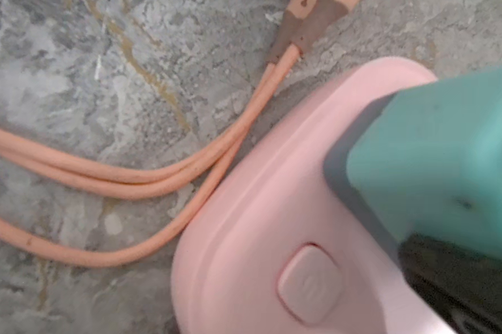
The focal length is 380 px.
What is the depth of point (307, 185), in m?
0.090
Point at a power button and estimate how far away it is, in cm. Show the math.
Pixel: (310, 281)
Edge pixels: (289, 310), (331, 259)
Apparent size = √((331 - 289)² + (310 - 259)²) = 66 px
True size ≈ 1.5 cm
Distance from the camera = focal length × true size / apparent size = 380 × 1.5 / 66 = 8.6 cm
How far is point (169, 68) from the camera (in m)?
0.109
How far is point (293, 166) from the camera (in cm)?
9.0
